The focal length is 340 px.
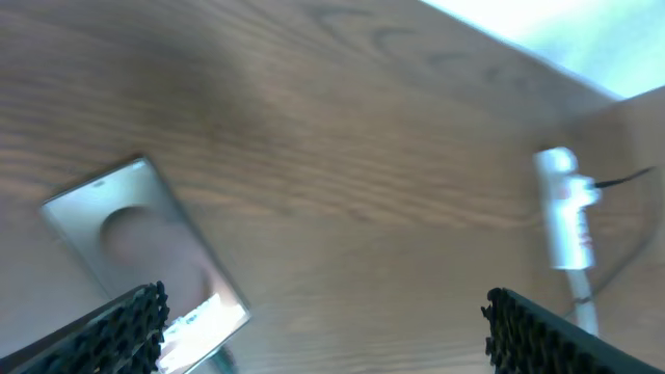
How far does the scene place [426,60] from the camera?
501 mm

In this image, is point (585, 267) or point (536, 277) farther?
point (585, 267)

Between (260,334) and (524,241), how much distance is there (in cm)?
43.5

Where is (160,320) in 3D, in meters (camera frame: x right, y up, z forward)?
(-0.049, -0.037, 0.094)

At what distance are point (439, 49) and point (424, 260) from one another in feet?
1.07

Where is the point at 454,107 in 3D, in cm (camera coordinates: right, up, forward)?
(18.1, 12.1, 51.2)

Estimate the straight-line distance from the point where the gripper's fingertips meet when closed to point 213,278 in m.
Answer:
0.21

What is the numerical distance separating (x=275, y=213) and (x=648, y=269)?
0.89m

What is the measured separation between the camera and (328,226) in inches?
14.06

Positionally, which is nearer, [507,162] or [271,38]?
[271,38]

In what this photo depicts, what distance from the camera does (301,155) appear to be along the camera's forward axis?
358 millimetres

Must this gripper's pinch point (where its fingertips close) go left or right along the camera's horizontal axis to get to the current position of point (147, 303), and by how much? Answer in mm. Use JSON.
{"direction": "left", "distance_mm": 48}

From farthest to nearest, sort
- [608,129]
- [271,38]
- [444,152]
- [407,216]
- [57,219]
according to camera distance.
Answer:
[608,129], [444,152], [407,216], [271,38], [57,219]

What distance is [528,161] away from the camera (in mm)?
588

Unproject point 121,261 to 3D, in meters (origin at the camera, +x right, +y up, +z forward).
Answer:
(-0.160, -0.055, 0.250)

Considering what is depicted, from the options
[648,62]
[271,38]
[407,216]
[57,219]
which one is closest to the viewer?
[57,219]

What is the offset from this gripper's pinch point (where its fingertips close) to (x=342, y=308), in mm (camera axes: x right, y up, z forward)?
(8, -90, 250)

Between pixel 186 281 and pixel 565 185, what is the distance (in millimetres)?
586

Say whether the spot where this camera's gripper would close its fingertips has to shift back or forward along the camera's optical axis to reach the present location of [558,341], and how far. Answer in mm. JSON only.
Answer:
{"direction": "back", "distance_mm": 27}

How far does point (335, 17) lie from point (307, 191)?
23.2cm

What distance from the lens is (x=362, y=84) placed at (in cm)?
42.4

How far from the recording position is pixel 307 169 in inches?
14.09

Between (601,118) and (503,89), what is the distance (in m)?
0.39

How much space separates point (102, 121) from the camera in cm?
27.1

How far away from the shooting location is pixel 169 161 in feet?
0.95

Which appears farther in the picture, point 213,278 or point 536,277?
point 536,277

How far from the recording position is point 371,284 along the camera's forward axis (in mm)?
370
